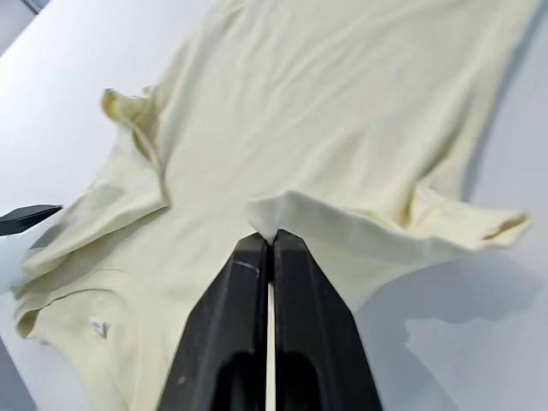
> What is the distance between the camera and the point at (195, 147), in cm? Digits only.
24.2
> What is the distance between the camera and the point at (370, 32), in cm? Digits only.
21.9
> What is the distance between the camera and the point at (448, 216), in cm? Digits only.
13.2
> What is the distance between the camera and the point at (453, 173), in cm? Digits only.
14.7
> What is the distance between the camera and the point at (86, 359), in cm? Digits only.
19.1
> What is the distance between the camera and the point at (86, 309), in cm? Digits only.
20.9
